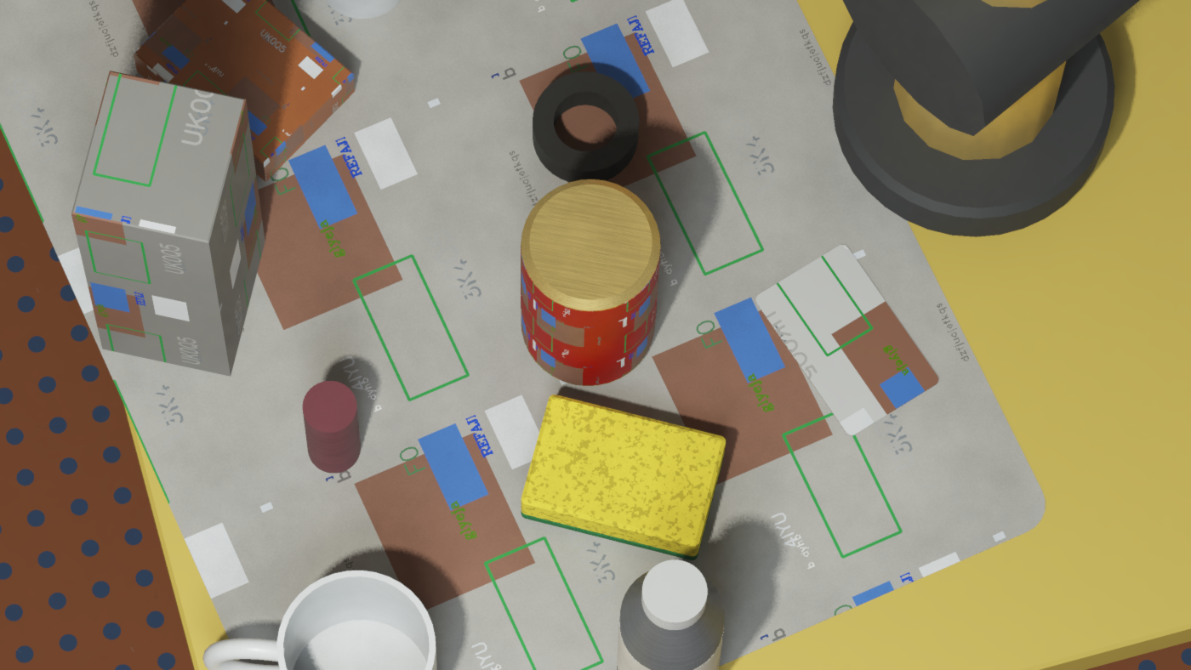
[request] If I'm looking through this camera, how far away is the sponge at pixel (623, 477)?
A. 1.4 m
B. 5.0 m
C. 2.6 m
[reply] C
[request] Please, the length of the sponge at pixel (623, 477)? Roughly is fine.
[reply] 0.1 m.
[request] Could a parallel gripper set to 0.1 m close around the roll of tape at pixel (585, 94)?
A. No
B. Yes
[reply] B
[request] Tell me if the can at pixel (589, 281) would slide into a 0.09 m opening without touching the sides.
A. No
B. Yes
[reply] B
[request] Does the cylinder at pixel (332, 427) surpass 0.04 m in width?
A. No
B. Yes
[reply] A
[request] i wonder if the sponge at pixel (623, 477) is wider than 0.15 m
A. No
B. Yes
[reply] A
